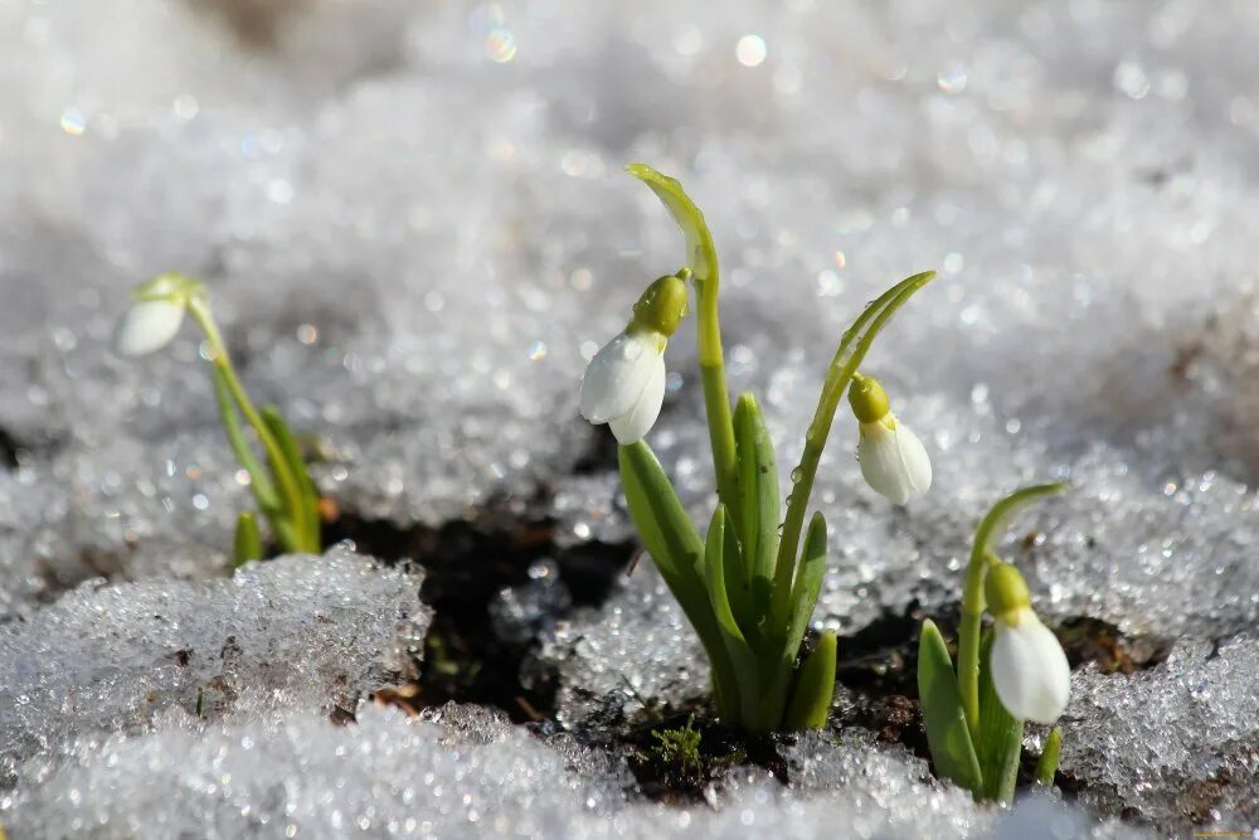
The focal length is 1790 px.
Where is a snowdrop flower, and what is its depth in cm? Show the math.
Pixel: (635, 364)
Opposite edges: (612, 432), (683, 270)
Span in pixels = √((683 − 612)² + (432 − 270)²) = 177 px
Physical span ≈ 2.5 cm
Depth = focal length × physical span / span in pixels = 1790 × 2.5 / 177 = 25.3 cm
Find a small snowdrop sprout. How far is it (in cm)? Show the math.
Pixel: (748, 513)
Opposite edges: (672, 180), (788, 729)
Span in pixels = √((788 − 672)² + (729 − 180)²) = 561 px
Physical span ≈ 8.9 cm
Depth = focal length × physical span / span in pixels = 1790 × 8.9 / 561 = 28.4 cm
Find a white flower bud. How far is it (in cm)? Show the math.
Pixel: (1029, 668)
Opposite edges: (1012, 610), (1046, 723)
Span in pixels = √((1046 − 1012)² + (723 − 610)²) = 118 px
Physical span ≈ 1.6 cm
Depth = focal length × physical span / span in pixels = 1790 × 1.6 / 118 = 24.3 cm
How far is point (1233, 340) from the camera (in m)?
0.38
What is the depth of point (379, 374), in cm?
41.5
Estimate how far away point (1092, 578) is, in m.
0.33
